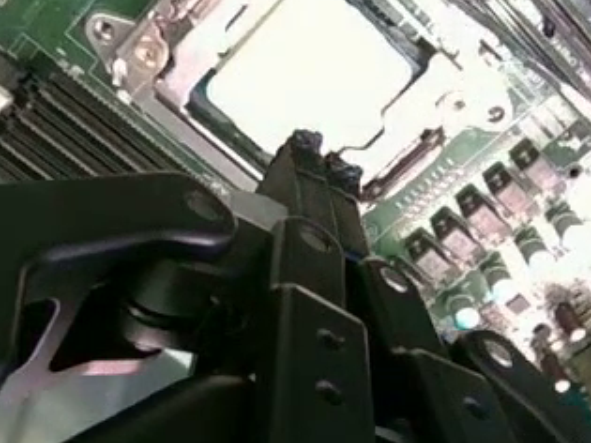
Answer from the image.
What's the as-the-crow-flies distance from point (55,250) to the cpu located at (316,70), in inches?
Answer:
4.7 inches
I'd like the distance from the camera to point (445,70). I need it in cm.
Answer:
The camera is 19.8 centimeters from point (445,70).
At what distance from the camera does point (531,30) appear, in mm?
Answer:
Its depth is about 199 millimeters.
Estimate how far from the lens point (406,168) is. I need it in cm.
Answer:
21.2 centimeters from the camera.
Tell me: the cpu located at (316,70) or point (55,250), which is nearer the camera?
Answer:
point (55,250)
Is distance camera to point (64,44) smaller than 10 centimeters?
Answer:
no
